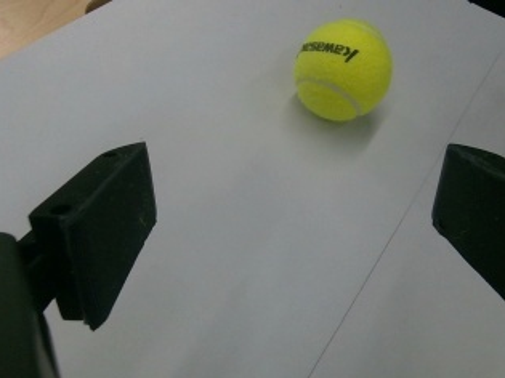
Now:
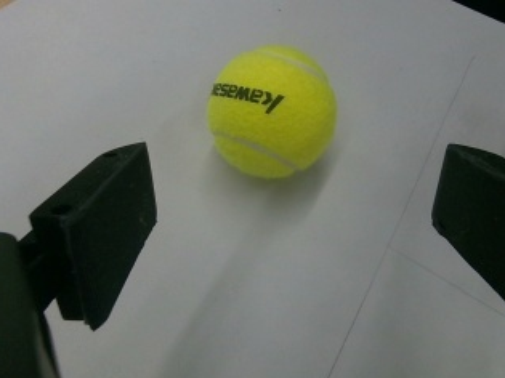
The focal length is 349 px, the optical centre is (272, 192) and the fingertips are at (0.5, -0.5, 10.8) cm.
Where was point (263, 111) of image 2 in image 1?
[343, 60]
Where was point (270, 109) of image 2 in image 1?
[348, 59]
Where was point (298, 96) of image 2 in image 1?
[369, 52]
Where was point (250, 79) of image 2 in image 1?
[335, 38]
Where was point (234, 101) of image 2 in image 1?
[322, 53]
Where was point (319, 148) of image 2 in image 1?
[379, 95]
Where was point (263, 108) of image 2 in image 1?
[343, 58]
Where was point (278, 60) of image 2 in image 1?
[354, 26]
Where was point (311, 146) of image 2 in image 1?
[374, 91]
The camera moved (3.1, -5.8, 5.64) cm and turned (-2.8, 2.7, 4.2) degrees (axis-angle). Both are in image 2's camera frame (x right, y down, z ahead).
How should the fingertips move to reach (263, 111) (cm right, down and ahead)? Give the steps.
In image 1: (343, 60)
Lens distortion: small
Without the rotation = (343, 60) rotated by (2.8, -2.7, -4.2) degrees = (317, 37)
Parallax in y = 37 - 111 = -74 px
Pixels from centre = 37 - 192 = -155 px
Depth = (focal length · move down - pixels from centre · move ahead) / parallax = (349 · (-5.8) - (-155) · 5.64) / (-74) = (-2024.2 - (-874.2)) / (-74) = -1150 / (-74) = 15.5 cm
Right of the camera = (x - centre x) · depth / focal length = (263 - 272) · 15.5 / 349 = -0.4 cm
Down from the camera = (y - centre y) · depth / focal length = (111 - 192) · 15.5 / 349 = -3.6 cm
From the fingertips = (right, down, depth) - fingertips = (-0.4, -3.6, 15.5) - (0.5, -0.5, 10.8) = (-0.9, -3.1, 4.7) cm
Between the fingers? no
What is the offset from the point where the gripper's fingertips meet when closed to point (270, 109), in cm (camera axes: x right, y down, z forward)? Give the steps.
In image 1: (348, 59)
Lens distortion: small
Without the rotation = (348, 59) rotated by (2.8, -2.7, -4.2) degrees = (322, 36)
Parallax in y = 36 - 109 = -73 px
Pixels from centre = 36 - 192 = -156 px
Depth = (focal length · move down - pixels from centre · move ahead) / parallax = (349 · (-5.8) - (-156) · 5.64) / (-73) = (-2024.2 - (-879.84)) / (-73) = -1144.36 / (-73) = 15.7 cm
Right of the camera = (x - centre x) · depth / focal length = (270 - 272) · 15.7 / 349 = -0.1 cm
Down from the camera = (y - centre y) · depth / focal length = (109 - 192) · 15.7 / 349 = -3.7 cm
From the fingertips = (right, down, depth) - fingertips = (-0.1, -3.7, 15.7) - (0.5, -0.5, 10.8) = (-0.6, -3.2, 4.9) cm
Between the fingers? no
